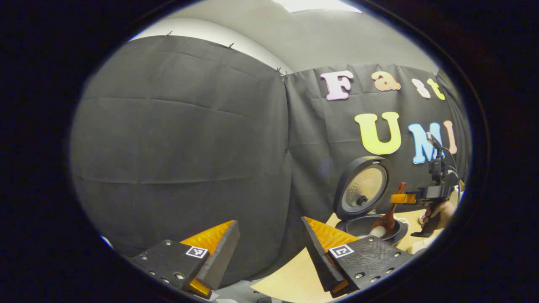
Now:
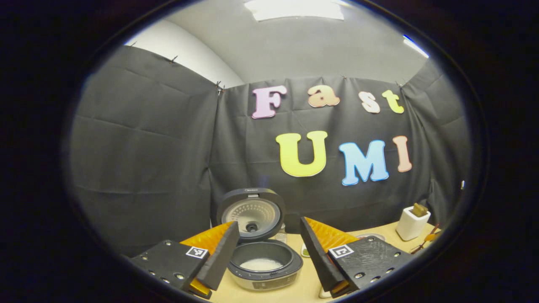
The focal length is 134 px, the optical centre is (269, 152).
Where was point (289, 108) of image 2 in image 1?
[360, 91]
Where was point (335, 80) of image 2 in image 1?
[389, 67]
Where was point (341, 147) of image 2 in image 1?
[410, 127]
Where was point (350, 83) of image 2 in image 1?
[401, 70]
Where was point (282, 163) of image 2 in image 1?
[364, 142]
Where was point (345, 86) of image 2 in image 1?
[399, 73]
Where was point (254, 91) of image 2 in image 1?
[322, 75]
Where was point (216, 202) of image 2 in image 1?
[296, 184]
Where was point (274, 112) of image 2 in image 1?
[347, 94]
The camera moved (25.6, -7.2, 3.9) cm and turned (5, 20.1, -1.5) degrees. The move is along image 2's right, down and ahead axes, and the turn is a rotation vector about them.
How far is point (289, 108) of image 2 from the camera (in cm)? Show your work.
Match in image 1: (360, 91)
Lens distortion: too large to triangulate
Depth by eye: about 96.1 cm
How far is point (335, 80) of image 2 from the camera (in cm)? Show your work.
Match in image 1: (389, 67)
Lens distortion: too large to triangulate
Depth by eye: about 94.0 cm
